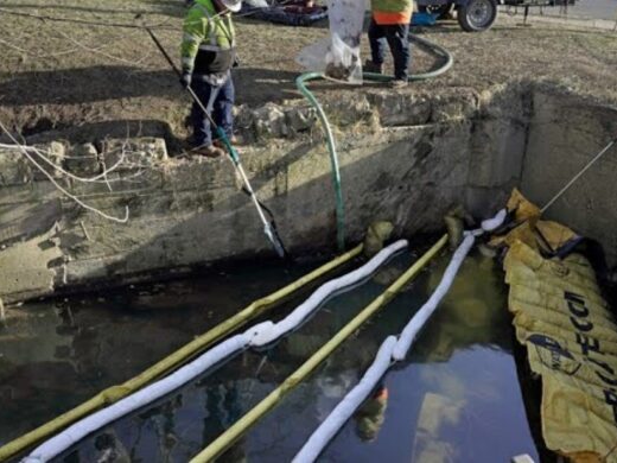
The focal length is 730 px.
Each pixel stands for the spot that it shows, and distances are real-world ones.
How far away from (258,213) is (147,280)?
1.53 meters

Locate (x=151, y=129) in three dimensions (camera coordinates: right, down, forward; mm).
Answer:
(-1837, -1185, 8542)

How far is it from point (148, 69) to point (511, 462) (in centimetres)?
673

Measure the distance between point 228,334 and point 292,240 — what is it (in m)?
1.84

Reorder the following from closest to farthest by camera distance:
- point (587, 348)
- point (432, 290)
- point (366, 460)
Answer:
point (366, 460) < point (587, 348) < point (432, 290)

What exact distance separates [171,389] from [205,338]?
826mm

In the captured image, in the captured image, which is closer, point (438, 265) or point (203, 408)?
point (203, 408)

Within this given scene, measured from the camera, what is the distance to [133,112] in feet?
28.7

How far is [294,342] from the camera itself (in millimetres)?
7952

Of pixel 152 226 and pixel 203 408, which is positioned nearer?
pixel 203 408

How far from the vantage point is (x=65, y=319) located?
809cm

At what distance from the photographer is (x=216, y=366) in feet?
24.2

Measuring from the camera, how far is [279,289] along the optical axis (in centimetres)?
877

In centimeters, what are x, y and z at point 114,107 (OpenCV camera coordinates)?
(-233, -149, 878)

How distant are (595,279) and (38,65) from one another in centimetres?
755

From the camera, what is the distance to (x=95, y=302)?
8356 millimetres

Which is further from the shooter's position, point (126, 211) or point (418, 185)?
point (418, 185)

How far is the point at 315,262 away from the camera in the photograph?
30.9ft

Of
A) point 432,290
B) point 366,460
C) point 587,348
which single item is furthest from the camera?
point 432,290

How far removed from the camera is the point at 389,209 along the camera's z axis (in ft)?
31.6

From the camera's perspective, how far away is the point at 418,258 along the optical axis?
963 cm

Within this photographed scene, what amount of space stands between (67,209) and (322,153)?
3.07 m

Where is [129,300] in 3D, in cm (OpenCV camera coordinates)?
(-205, 80, 840)
